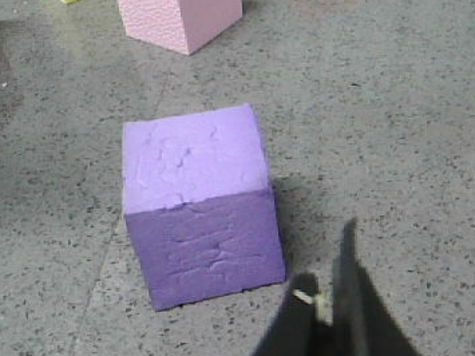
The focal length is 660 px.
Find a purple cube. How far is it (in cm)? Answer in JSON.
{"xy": [198, 197], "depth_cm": 25.8}
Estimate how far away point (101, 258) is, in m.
0.32
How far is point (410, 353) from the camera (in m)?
0.09
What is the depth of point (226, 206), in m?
0.26
